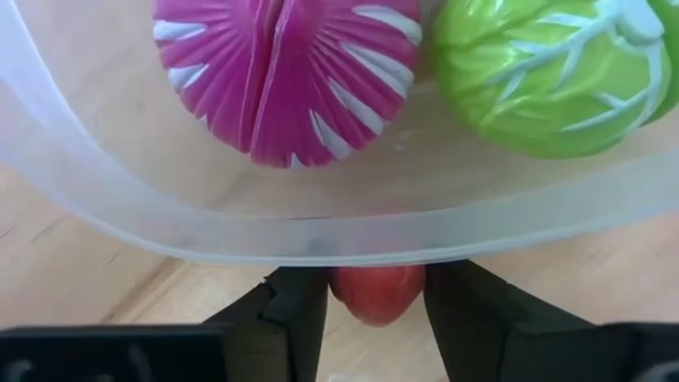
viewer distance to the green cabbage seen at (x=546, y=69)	0.07 m.
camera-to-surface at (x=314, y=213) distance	0.12 m.
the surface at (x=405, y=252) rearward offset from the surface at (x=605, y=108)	0.04 m.
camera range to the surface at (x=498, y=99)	0.07 m.
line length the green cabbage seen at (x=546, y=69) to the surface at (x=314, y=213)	0.08 m.
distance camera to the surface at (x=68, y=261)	0.12 m.
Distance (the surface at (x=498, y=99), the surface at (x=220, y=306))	0.11 m.
